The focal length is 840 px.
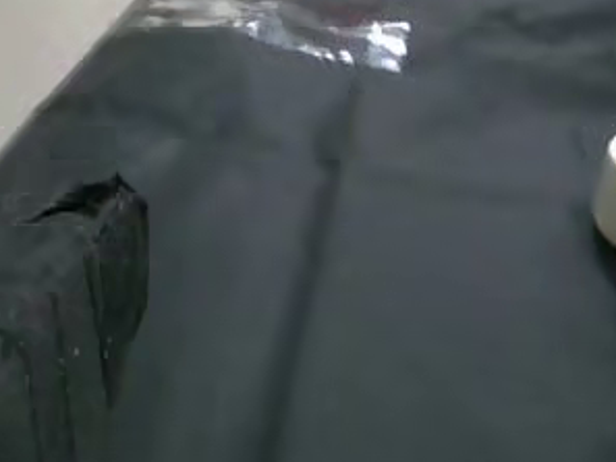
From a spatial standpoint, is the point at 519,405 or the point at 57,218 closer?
the point at 57,218

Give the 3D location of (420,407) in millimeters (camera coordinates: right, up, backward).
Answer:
(36, -55, -278)

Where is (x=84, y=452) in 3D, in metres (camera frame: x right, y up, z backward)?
(-0.021, -0.021, -0.084)

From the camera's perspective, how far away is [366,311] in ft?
1.01

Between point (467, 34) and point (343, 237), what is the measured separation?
226 millimetres

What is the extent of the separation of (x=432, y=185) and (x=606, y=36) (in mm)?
235

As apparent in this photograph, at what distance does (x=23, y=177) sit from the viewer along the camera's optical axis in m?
0.35

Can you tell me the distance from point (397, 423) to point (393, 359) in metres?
0.03

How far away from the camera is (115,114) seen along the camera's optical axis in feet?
1.29

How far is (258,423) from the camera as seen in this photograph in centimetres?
26.6

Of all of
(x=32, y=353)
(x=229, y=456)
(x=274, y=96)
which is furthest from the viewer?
(x=274, y=96)

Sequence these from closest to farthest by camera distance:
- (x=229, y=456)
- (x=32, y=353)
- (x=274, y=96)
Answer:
(x=32, y=353) → (x=229, y=456) → (x=274, y=96)

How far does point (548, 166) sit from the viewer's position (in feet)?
1.31

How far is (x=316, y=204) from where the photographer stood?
356mm

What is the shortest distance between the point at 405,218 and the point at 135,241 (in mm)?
260

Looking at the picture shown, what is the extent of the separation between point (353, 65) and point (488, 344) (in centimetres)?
20.7

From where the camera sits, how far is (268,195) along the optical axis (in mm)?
356

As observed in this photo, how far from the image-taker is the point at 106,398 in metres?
0.09

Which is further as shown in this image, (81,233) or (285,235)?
(285,235)

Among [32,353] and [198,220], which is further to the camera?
[198,220]

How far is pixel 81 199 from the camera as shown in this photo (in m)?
0.10

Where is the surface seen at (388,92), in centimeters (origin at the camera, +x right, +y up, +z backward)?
(4.3, 7.3, -43.7)

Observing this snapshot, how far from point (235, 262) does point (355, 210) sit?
61mm
